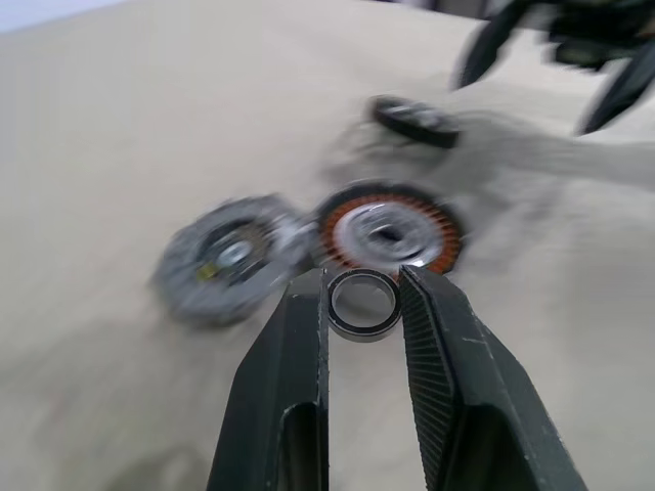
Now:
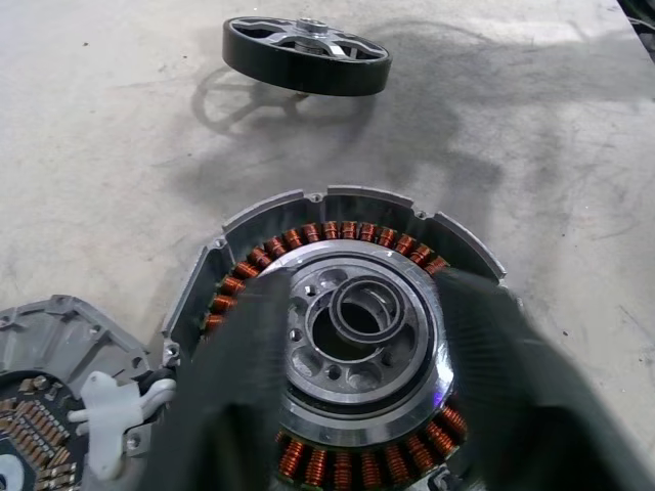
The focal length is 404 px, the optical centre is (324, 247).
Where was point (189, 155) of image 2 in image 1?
[330, 163]
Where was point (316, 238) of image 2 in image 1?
[388, 201]
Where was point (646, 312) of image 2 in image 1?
[567, 289]
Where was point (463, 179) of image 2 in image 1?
[486, 204]
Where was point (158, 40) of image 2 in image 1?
[332, 99]
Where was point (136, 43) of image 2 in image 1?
[319, 99]
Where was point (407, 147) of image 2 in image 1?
[459, 182]
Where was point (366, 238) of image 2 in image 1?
[412, 206]
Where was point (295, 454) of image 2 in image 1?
[352, 267]
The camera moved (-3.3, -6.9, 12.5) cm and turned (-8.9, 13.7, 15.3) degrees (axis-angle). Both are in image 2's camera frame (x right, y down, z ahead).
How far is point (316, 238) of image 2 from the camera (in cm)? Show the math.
Same point in image 1: (388, 201)
Lens distortion: small
Without the rotation = (388, 201) rotated by (8.9, -13.7, -15.3) degrees = (269, 134)
Disparity in y = 134 - 238 = -104 px
Pixels from centre = 134 - 247 = -113 px
Depth = (focal length * move down - pixels from centre * move ahead) / disparity = (404 * (-6.9) - (-113) * 12.5) / (-104) = (-2787.6 - (-1412.5)) / (-104) = -1375.1 / (-104) = 13.2 cm
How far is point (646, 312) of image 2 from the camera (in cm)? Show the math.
Same point in image 1: (567, 289)
Lens distortion: too large to triangulate
Depth: about 14.2 cm
